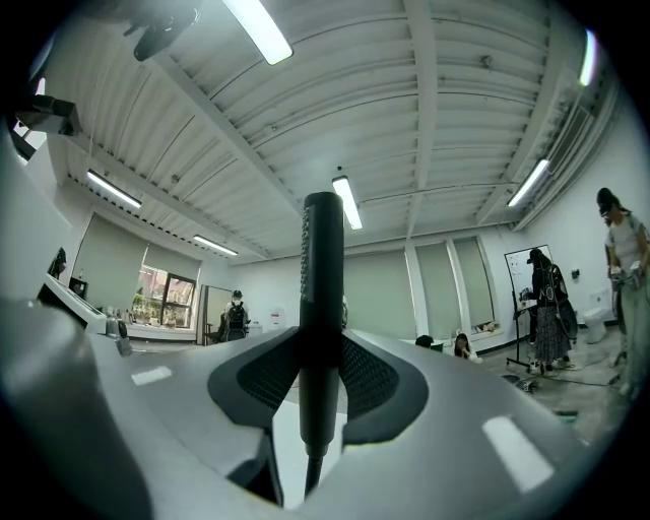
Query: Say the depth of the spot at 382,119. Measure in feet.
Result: 4.4 feet.
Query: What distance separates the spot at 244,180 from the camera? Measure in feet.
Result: 7.0 feet.
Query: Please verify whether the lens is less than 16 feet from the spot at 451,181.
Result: Yes.
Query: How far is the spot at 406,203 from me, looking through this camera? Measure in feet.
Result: 9.0 feet.
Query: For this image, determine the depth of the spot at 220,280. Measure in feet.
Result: 16.5 feet.
